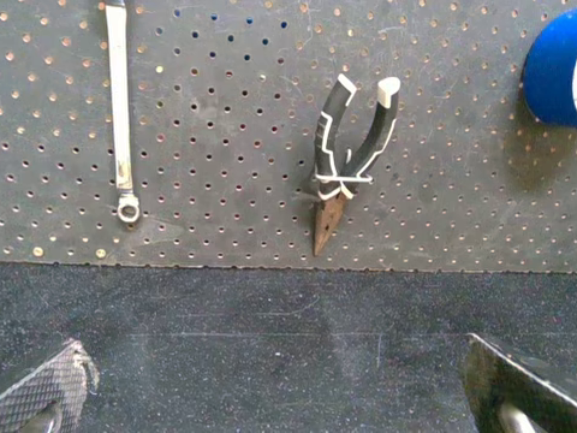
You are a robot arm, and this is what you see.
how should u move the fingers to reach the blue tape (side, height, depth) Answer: 20.7 cm right; 5.3 cm up; 26.2 cm forward
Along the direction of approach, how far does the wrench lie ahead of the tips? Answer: 23.1 cm
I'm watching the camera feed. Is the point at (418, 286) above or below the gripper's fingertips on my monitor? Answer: above
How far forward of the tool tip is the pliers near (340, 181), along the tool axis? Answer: 22.4 cm
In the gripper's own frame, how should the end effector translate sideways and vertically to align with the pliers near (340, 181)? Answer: 4.6 cm right; 3.8 cm down
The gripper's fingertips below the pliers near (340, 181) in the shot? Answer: yes
